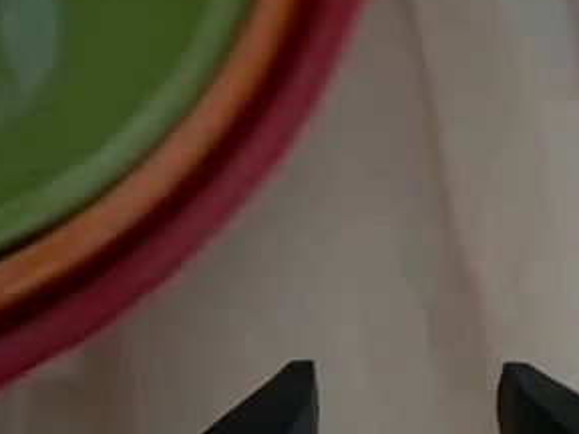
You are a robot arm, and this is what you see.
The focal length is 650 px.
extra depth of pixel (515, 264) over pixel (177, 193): 12cm
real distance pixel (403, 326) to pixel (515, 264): 5cm
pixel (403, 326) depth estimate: 23cm
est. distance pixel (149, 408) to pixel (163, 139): 12cm
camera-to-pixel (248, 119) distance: 13cm
